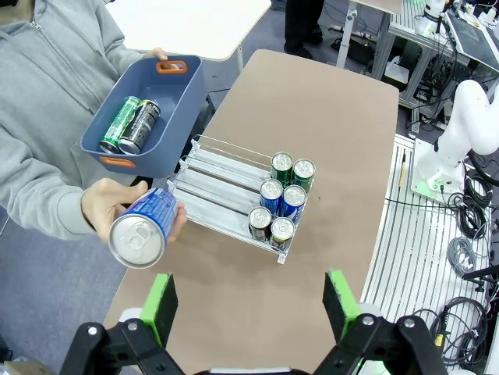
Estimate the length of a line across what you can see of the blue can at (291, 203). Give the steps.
True span ≈ 4.8 cm
Endpoints: (282, 201), (303, 206)
Span in the image = sqrt((303 - 282)^2 + (206 - 201)^2) = 22 px
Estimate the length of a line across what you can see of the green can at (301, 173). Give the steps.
True span ≈ 5.1 cm
Endpoints: (292, 171), (313, 177)
Span in the image = sqrt((313 - 292)^2 + (177 - 171)^2) = 22 px
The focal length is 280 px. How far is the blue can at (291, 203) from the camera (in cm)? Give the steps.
Distance = focal length * true span / span in the image = 280 * 4.8 / 22 = 61.1 cm
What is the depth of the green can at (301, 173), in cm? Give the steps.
Distance = focal length * true span / span in the image = 280 * 5.1 / 22 = 64.9 cm
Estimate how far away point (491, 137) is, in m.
0.554
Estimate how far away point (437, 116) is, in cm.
190.3
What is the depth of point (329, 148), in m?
0.831
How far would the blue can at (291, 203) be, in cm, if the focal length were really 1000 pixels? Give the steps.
Distance = focal length * true span / span in the image = 1000 * 4.8 / 22 = 218.2 cm
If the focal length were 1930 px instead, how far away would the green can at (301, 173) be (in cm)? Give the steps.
Distance = focal length * true span / span in the image = 1930 * 5.1 / 22 = 447.4 cm
